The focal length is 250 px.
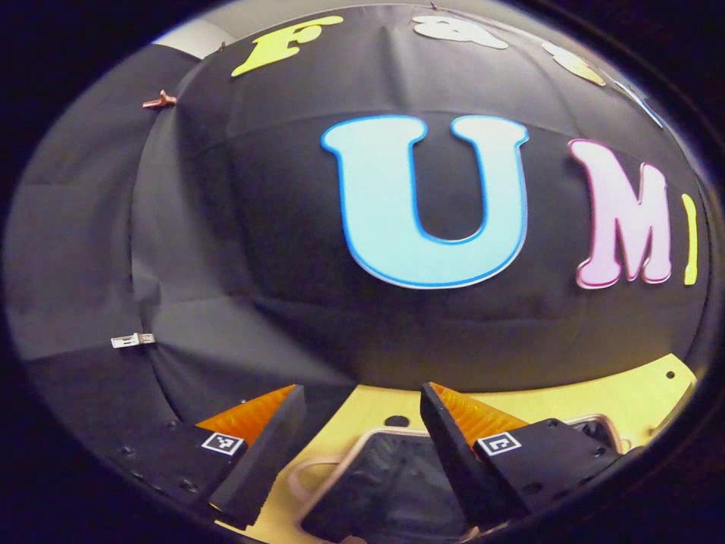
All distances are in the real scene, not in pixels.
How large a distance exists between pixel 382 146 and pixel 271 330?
424 mm

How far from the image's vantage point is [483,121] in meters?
0.267

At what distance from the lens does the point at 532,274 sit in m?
0.307

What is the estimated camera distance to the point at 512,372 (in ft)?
1.200

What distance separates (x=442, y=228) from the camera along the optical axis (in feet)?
1.053

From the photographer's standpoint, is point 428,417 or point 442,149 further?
point 442,149

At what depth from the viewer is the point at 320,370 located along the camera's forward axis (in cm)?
48.1

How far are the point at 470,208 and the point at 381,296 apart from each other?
0.201m

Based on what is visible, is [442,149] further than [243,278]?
No

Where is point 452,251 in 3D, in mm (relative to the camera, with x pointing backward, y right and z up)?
(-326, 125, 32)

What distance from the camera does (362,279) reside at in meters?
0.379

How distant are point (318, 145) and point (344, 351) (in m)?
0.415

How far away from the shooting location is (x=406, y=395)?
0.468 metres

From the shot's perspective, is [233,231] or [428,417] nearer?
[428,417]

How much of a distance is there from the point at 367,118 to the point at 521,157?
0.795ft

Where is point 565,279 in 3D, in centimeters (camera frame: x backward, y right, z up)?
(-29.2, 32.4, -1.2)

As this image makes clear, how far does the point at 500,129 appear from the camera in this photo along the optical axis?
0.866ft
